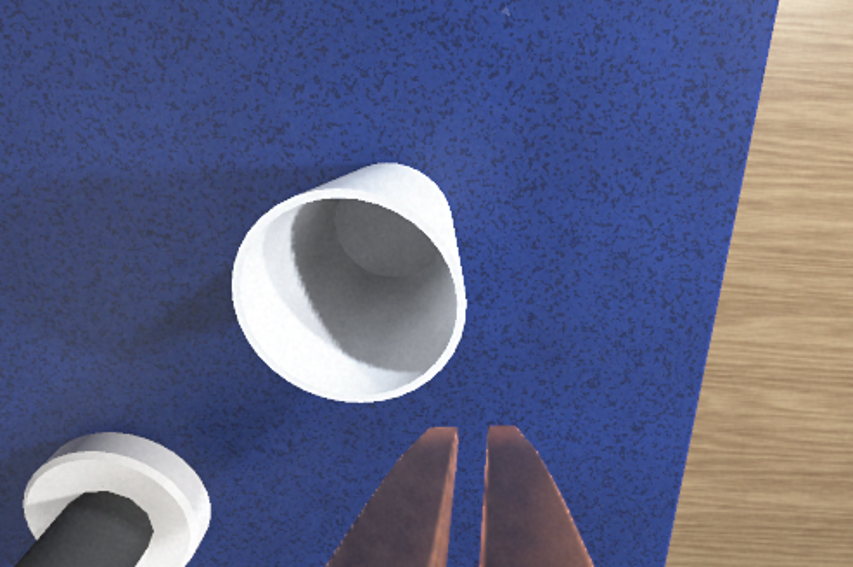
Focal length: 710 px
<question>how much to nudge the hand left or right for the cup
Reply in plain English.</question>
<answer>With respect to the gripper tips, the lateral displacement of the cup is 2.4 inches to the left.</answer>
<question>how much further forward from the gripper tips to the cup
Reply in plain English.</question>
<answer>The along-axis distance from the fingertips to the cup works out to 6.5 inches.</answer>
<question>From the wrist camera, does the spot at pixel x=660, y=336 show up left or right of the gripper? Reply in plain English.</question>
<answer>For alignment with the spot at pixel x=660, y=336, the direction of travel is right.</answer>
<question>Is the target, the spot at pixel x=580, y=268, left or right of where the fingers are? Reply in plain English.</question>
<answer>The side of the gripper that the spot at pixel x=580, y=268 is on is the right.</answer>
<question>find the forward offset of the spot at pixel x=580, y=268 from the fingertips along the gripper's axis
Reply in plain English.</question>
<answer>In the gripper's forward direction, the gap from the tips to the spot at pixel x=580, y=268 measures 7.3 inches.</answer>
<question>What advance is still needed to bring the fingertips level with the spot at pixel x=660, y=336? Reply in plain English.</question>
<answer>The spot at pixel x=660, y=336 lies ahead of the gripper tips, along the gripper axis, by 7.3 inches.</answer>
